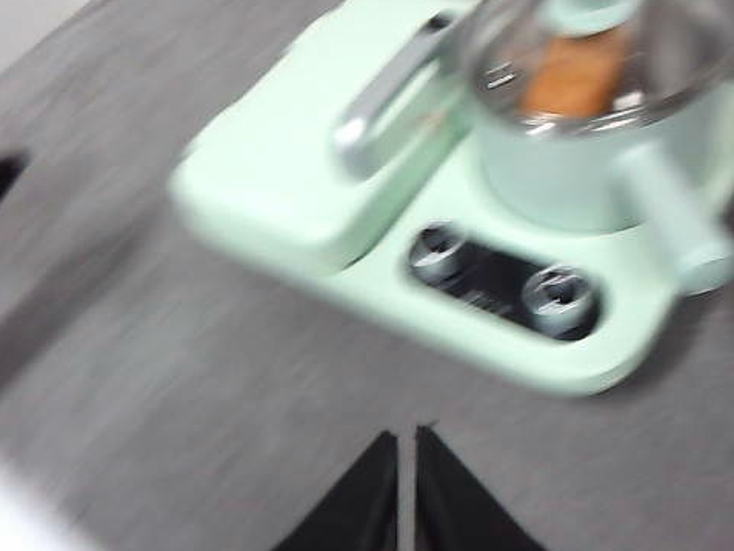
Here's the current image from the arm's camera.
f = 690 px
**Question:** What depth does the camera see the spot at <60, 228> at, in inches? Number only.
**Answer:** 26

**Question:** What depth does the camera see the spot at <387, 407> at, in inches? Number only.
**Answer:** 18

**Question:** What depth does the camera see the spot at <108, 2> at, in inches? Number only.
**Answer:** 36

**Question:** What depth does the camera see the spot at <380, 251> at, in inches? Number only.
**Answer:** 18

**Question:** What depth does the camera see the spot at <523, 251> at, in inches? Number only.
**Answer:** 17

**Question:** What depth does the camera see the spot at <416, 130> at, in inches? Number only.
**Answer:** 19

